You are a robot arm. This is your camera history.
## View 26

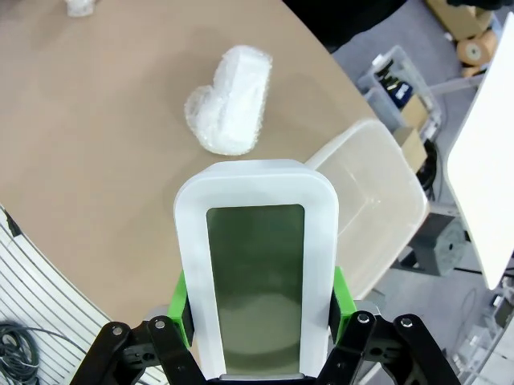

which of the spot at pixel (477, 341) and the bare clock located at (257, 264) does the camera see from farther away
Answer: spot at pixel (477, 341)
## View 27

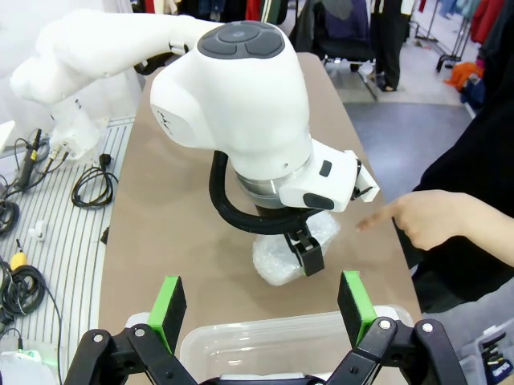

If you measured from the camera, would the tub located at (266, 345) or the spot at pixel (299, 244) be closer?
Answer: spot at pixel (299, 244)
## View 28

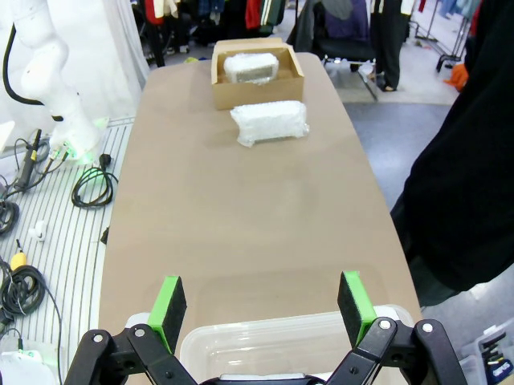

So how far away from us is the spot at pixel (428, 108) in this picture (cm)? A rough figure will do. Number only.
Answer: 225
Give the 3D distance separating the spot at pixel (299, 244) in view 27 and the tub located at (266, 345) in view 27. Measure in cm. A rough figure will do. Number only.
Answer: 21
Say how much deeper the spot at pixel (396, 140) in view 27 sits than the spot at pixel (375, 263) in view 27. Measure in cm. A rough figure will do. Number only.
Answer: 149
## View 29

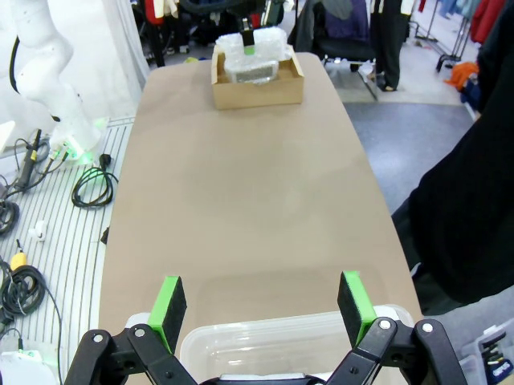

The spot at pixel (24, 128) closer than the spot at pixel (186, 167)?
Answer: Nope.
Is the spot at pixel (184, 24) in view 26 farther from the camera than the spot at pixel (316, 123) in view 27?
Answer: Nope.
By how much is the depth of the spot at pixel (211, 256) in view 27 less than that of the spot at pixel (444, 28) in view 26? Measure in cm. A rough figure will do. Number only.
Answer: 122
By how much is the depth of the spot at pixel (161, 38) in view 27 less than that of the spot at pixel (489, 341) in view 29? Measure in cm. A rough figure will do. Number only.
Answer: 62
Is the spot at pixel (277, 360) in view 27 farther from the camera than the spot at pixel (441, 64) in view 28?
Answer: Nope.
